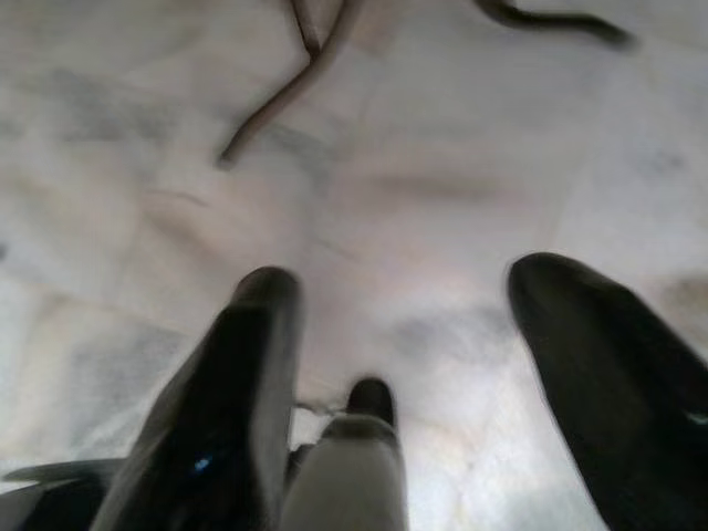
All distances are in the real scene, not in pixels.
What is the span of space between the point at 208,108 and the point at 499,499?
2.480 feet

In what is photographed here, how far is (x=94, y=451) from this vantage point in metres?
0.655

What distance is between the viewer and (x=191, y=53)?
80.6 cm

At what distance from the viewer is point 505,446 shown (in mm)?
579

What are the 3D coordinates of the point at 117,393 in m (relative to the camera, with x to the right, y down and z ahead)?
(-0.352, 0.196, 0.660)

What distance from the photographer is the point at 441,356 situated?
60.2cm

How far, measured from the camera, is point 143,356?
66.3 cm

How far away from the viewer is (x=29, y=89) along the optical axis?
827mm

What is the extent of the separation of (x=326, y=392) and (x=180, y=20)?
71.2 cm

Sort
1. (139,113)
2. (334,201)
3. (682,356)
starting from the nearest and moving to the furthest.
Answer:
(682,356)
(334,201)
(139,113)

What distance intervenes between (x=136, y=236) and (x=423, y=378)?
0.521 m

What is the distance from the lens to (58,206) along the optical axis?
796mm

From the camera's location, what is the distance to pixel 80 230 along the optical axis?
77.6cm

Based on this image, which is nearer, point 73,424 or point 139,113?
point 73,424

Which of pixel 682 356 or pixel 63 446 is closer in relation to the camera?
pixel 682 356

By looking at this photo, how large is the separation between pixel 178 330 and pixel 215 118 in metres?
0.370

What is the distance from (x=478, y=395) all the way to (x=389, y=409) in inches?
4.74

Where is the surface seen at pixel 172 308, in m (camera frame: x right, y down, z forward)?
(-0.277, 0.071, 0.675)

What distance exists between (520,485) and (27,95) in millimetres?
1045

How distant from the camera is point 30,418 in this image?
677 mm

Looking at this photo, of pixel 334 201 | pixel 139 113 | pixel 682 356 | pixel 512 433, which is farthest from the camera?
pixel 139 113

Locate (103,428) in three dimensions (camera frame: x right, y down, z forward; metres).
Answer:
(-0.371, 0.247, 0.656)

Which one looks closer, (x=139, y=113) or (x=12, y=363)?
(x=12, y=363)
